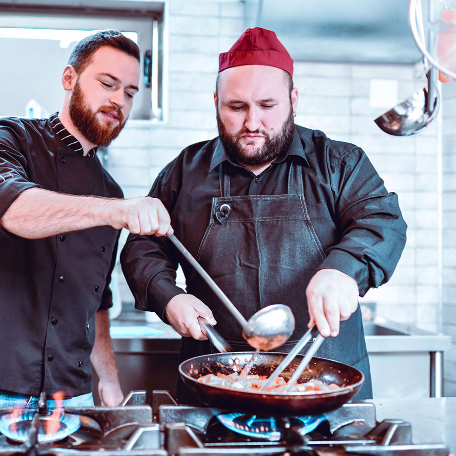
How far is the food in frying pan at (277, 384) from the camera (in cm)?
103.0
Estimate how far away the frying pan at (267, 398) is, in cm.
90.5
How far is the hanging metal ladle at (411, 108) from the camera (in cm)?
172.4
